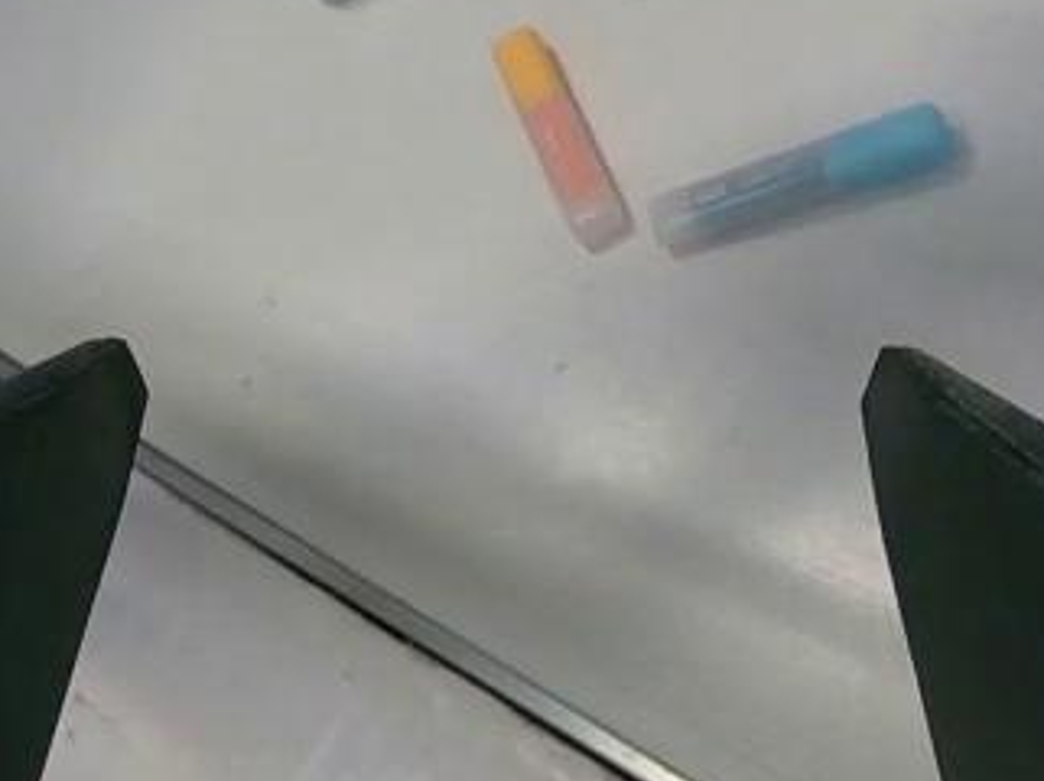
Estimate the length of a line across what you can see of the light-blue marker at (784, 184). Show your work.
True size: about 12.3 cm
Edges: (651, 225), (960, 131)
Size in pixels = sqrt((960 - 651)^2 + (225 - 131)^2) = 323 px
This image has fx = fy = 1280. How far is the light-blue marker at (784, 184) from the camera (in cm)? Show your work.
Depth = focal length * true size / size in pixels = 1280 * 12.3 / 323 = 48.7 cm
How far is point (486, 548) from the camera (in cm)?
48.7
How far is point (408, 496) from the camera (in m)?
0.51
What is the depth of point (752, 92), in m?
0.53
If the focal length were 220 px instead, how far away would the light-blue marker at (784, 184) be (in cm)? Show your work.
Depth = focal length * true size / size in pixels = 220 * 12.3 / 323 = 8.4 cm
